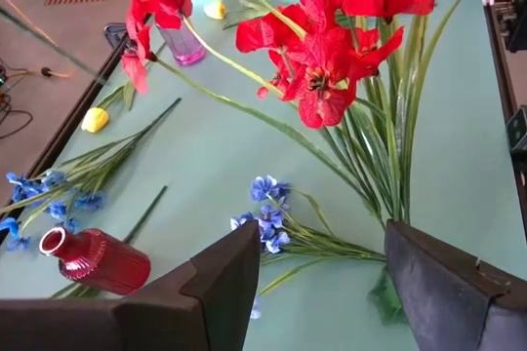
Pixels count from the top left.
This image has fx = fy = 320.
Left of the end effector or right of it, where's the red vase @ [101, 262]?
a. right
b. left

b

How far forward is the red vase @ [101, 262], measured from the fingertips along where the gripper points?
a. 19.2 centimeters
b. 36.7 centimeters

a

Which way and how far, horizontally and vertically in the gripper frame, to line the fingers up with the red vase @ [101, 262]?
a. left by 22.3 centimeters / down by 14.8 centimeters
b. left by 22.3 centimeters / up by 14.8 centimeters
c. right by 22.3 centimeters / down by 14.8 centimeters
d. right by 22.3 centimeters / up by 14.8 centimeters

a

